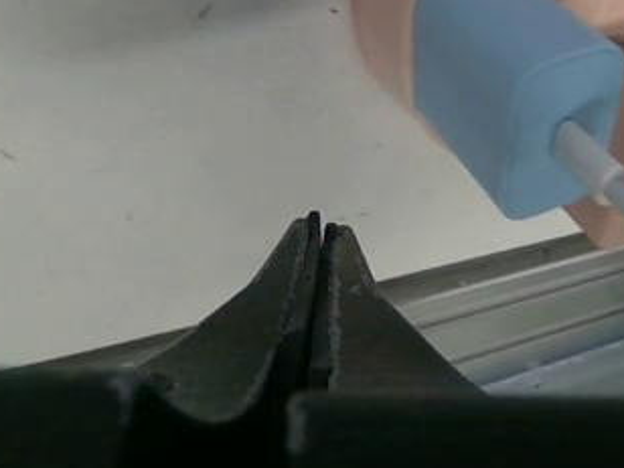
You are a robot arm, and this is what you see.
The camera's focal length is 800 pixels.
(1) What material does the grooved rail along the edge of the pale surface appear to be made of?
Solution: The grooved rail appears to be made of metal, possibly aluminium.
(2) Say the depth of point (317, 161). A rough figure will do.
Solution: 24 cm
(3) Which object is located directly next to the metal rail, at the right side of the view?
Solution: The light blue block-like object
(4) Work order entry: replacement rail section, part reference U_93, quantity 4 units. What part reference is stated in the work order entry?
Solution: U_93
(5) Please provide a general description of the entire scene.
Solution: The view looks past a pair of dark, tapered gripper fingers toward a pale, slightly marked surface. A light blue, rounded block with a whitish cylindrical piece protruding from its end appears at the upper right, with something peach-coloured behind it. A grey, grooved rail runs along the edge of the surface.
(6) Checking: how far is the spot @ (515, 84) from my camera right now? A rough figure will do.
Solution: 15 cm
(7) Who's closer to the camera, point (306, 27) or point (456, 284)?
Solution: Point (306, 27)
